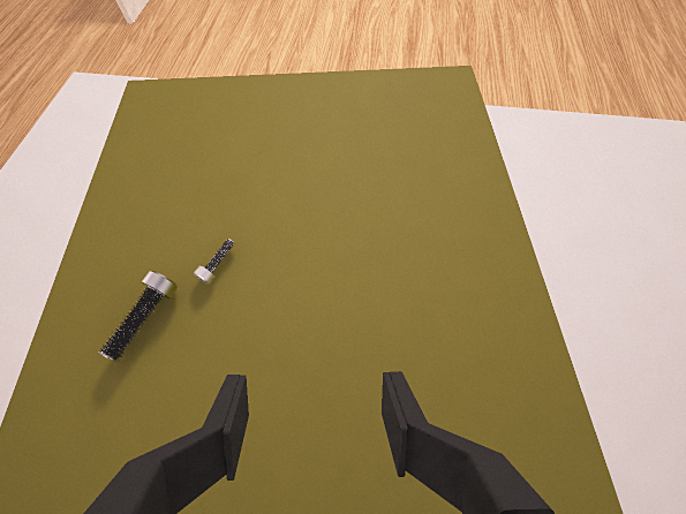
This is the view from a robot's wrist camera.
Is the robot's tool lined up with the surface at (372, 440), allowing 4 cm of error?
no
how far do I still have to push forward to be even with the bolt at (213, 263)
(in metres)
roughly 0.146 m
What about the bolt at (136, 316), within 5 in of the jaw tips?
no
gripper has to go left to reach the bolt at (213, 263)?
yes
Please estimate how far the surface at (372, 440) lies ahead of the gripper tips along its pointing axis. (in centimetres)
roughly 6.4 cm
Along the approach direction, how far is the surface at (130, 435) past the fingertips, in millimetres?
roughly 74 mm
